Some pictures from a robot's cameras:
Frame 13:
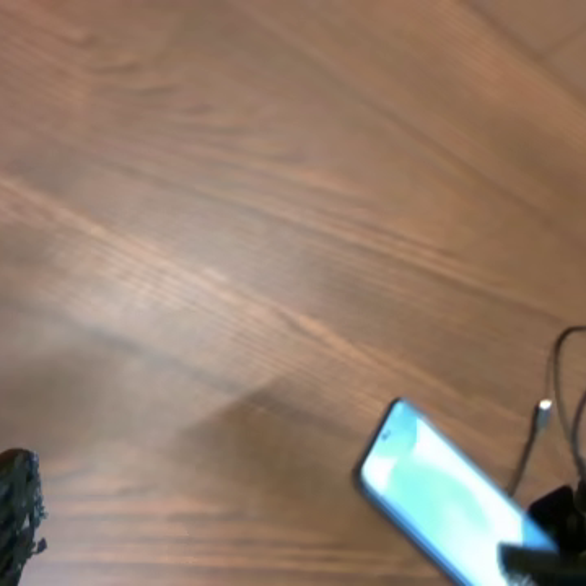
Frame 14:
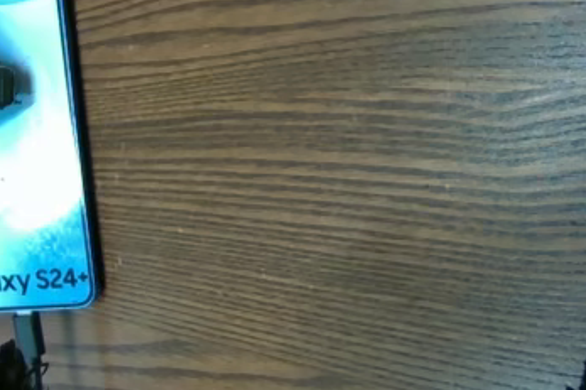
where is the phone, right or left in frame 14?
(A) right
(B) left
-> (B) left
